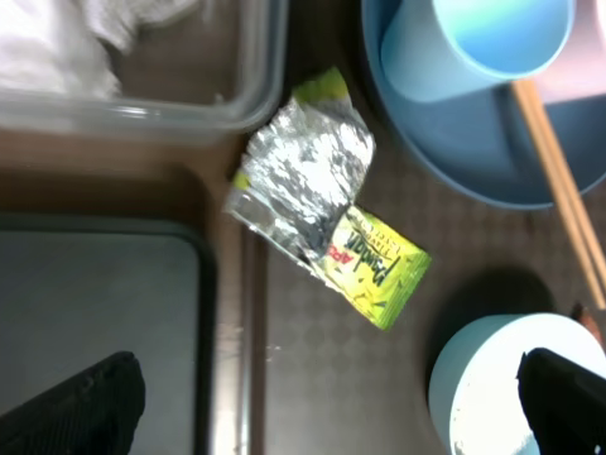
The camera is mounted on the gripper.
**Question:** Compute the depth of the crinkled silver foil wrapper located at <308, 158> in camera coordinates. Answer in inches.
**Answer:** 8.6 in

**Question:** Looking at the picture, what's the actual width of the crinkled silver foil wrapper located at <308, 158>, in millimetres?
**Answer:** 62 mm

